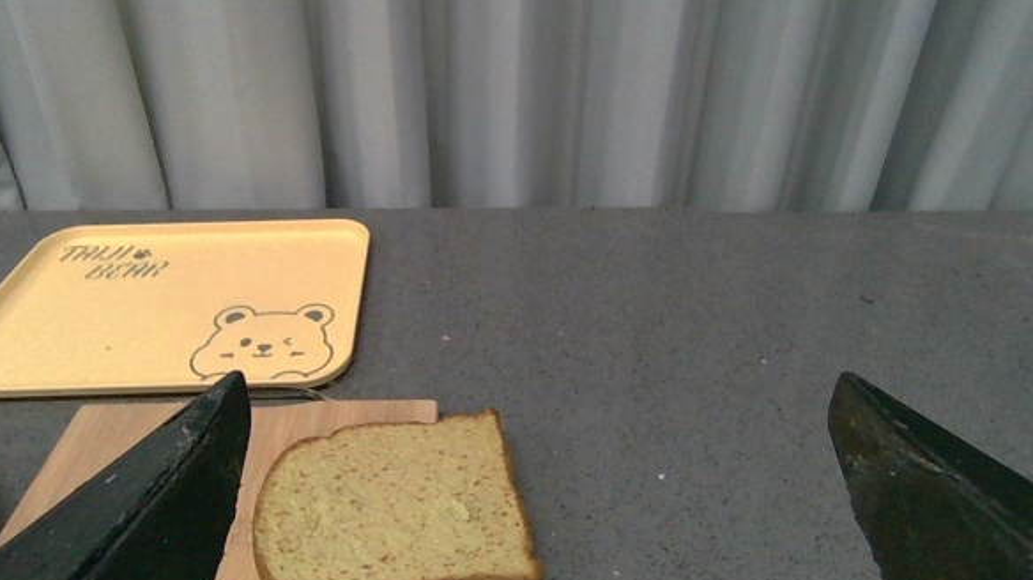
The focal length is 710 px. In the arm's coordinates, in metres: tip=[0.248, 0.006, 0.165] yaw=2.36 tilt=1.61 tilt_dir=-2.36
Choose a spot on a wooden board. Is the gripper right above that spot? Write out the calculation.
Wooden board: pixel (91, 451)
Where the gripper would land: below the image
Offset right in the image ≈ -0.253 m
Offset up in the image ≈ 0.245 m
Image right, in the arm's axes = (cos(yaw), sin(yaw)) = (cos(2.36), sin(2.36)) = (-0.710, 0.704)
Image up, in the arm's axes = (-sin(yaw), cos(yaw)) = (-0.704, -0.710)
Move = offset right × image right + offset up × image up = -0.253 × (-0.710, 0.704) + 0.245 × (-0.704, -0.710) = (0.007, -0.352) m
Target = tip + move = (0.248, 0.006) + (0.007, -0.352) = (0.255, -0.346) m
Distance to move = √(0.007² + (-0.352)²) = 0.352 m
Lined up (within 0.02 m)? 0.352 ≥ 0.02, so no
